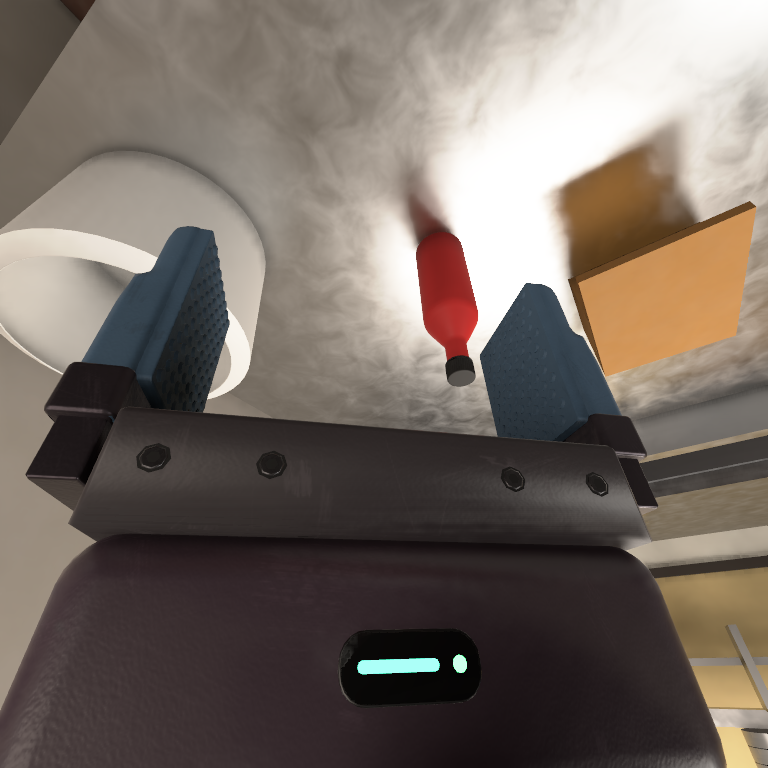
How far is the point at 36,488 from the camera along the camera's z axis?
0.607 meters

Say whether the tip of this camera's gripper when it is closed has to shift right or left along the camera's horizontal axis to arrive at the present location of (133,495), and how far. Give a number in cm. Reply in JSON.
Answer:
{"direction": "left", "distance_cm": 3.2}

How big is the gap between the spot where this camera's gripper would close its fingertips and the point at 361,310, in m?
0.542

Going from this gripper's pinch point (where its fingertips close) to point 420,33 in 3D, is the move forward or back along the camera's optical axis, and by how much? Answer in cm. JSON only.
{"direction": "forward", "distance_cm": 24.1}

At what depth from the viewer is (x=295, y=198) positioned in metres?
0.498

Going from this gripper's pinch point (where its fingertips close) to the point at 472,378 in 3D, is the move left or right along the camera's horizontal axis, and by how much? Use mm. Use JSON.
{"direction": "right", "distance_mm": 104}

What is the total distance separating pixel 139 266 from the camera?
0.359 metres

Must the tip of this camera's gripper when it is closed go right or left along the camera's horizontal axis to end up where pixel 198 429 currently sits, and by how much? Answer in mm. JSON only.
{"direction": "left", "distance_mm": 26}

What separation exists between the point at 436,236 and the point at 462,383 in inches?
9.08

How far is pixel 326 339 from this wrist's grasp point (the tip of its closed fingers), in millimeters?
601

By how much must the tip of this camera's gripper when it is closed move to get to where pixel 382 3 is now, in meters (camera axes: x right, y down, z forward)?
(0.003, -0.328, 0.223)

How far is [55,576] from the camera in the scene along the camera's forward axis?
590 millimetres

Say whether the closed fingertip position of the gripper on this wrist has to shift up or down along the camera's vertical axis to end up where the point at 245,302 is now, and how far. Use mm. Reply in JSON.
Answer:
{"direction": "up", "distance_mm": 72}

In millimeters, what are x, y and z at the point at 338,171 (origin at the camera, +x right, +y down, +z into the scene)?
(-57, -266, 472)

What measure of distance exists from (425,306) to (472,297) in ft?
0.194

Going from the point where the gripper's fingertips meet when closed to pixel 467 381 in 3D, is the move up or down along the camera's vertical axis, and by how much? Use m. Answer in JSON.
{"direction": "down", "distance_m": 0.024}

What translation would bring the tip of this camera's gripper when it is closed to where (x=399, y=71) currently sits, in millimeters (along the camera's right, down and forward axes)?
(21, -298, 264)

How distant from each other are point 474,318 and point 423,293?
77mm

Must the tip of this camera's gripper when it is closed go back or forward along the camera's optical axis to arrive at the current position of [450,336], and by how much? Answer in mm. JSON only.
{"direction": "forward", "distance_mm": 319}

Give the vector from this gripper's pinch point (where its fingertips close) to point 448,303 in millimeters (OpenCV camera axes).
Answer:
(82, -69, 324)
